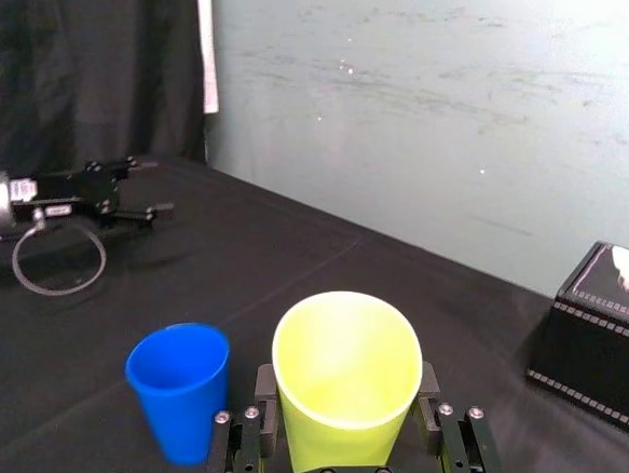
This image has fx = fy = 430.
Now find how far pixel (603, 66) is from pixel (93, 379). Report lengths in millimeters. 737 millimeters
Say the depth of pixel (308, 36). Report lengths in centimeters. 95.3 centimeters
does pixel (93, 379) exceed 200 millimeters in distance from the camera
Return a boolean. true
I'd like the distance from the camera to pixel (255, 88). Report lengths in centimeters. 112.3 centimeters
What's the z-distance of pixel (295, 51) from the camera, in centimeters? 99.1 centimeters
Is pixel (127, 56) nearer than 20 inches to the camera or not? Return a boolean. false
